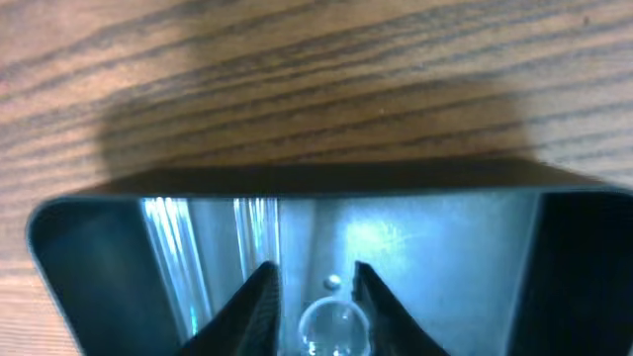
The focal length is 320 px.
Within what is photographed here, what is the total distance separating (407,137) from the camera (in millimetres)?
123

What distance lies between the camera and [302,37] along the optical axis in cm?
11.4

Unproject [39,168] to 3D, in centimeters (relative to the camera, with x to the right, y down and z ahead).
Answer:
(-12.6, -0.6, 14.5)

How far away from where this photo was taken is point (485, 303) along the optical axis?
145mm

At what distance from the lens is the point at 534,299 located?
13.2cm

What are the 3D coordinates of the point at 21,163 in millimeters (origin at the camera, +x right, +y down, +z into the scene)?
(-134, -8, 145)

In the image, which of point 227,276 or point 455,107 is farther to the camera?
point 227,276

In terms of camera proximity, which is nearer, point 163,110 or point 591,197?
point 591,197

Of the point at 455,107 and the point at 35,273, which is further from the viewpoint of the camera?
the point at 35,273

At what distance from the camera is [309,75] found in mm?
118

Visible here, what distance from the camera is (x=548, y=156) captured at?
0.394 ft

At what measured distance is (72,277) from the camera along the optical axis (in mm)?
115

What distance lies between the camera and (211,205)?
0.457ft

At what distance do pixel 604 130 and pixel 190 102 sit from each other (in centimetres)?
15.4

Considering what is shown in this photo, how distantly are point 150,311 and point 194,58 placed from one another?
116 mm

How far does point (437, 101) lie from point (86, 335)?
0.516 feet

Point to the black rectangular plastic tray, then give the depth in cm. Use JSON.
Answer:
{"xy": [425, 214], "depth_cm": 13.2}
